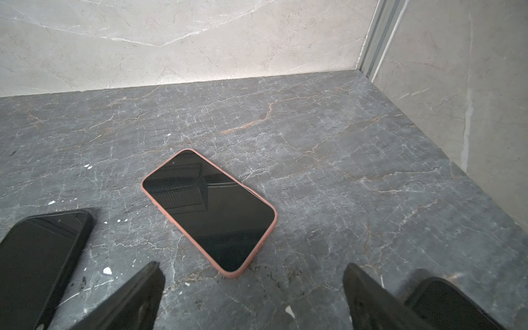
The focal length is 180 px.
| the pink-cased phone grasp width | 73 mm |
